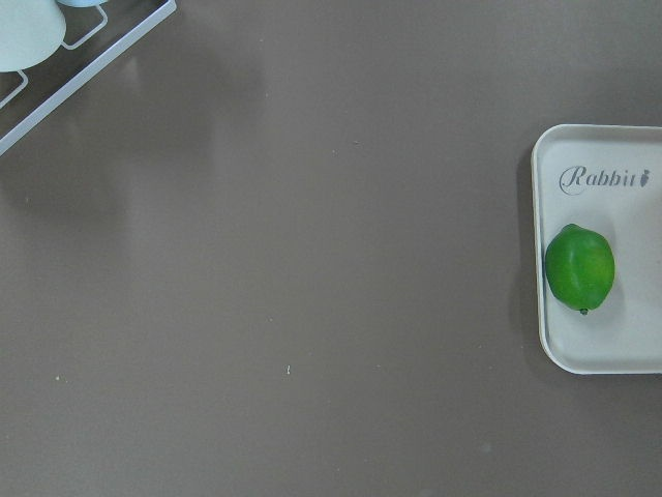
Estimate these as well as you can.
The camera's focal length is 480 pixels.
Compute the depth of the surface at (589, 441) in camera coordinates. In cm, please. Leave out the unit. 41.0
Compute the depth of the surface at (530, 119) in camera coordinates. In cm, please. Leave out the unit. 44.6
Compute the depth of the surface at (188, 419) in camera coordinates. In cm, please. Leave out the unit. 39.4
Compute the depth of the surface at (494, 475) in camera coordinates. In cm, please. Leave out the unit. 40.2
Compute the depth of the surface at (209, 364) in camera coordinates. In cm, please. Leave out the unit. 40.1
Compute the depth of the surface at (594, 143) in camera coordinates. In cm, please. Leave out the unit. 44.5
